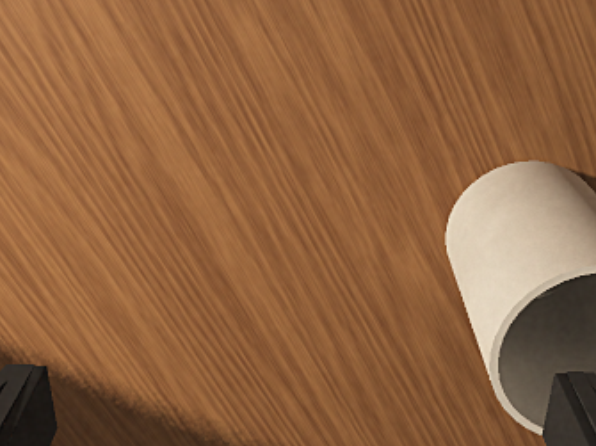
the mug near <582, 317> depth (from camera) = 13.4 inches
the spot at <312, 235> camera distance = 14.4 inches
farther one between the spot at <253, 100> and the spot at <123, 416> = The spot at <123, 416>
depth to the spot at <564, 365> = 12.5 inches
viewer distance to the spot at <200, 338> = 15.4 inches
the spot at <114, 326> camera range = 15.3 inches
